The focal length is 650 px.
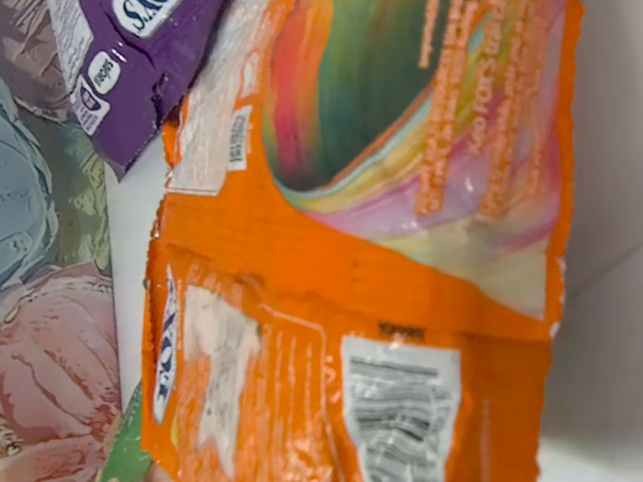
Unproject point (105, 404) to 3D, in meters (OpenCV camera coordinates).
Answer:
(-0.081, 0.059, 0.292)

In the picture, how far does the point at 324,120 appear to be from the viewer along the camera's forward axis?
0.376 feet

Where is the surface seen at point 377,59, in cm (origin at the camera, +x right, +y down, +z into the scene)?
(1.0, -2.8, 10.3)

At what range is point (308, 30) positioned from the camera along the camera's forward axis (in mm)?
122

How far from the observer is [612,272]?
106 millimetres

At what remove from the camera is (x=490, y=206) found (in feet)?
0.270

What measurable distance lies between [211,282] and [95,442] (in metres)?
0.156

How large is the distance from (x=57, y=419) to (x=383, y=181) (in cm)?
21.8

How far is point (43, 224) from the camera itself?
276mm

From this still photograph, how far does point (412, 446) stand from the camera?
0.093 metres

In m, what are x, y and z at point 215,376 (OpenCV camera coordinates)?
(-0.022, 0.028, 0.162)

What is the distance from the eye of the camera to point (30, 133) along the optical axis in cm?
27.4

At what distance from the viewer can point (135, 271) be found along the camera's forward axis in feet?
0.912

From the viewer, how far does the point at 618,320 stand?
0.348ft
